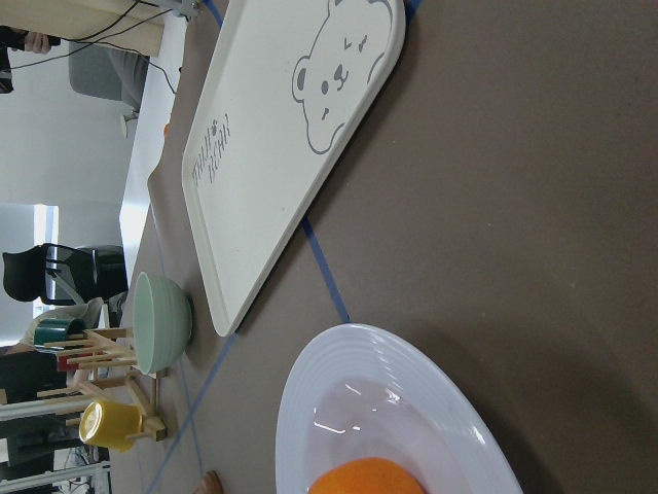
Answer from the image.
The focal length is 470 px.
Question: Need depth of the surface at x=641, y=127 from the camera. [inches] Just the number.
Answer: 6.7

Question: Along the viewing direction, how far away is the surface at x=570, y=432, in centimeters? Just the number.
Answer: 19.2

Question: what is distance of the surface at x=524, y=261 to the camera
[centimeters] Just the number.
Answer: 21.1

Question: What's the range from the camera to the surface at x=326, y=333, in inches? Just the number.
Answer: 11.3

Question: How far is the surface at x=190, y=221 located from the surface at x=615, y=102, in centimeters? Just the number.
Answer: 51.4

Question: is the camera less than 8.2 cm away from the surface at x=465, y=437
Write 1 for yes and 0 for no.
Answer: 0

